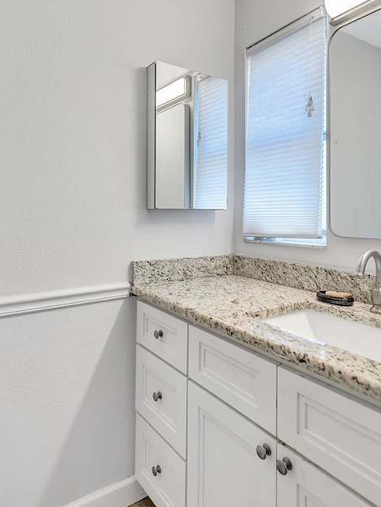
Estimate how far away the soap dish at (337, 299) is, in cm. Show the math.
Edges: (316, 295), (354, 301)
Real size ≈ 13.2 cm
Apparent size = √((354 − 316)² + (301 − 295)²) = 38 px
Focal length ≈ 370 px
Depth = focal length × real size ÷ apparent size = 370 × 13.2 ÷ 38 = 128.5 cm
